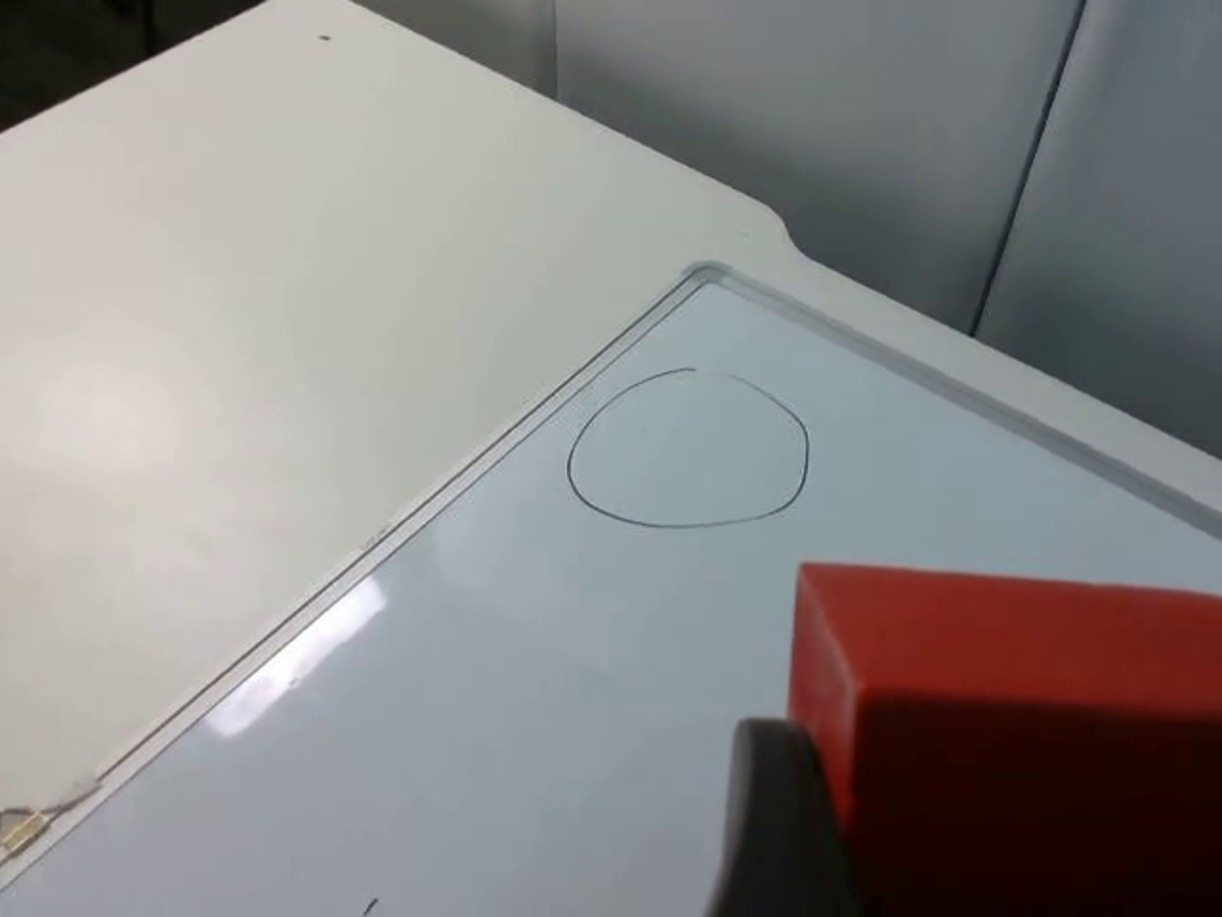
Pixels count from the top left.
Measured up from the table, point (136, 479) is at 0 mm.
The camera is 490 mm above the table.
